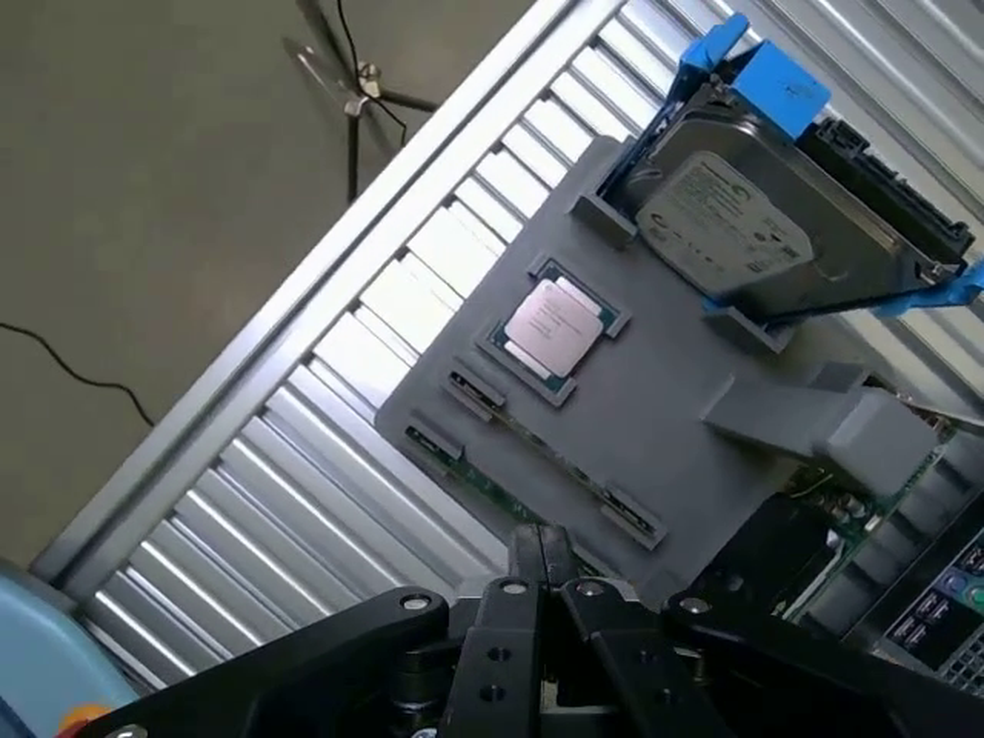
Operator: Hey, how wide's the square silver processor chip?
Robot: 42 millimetres
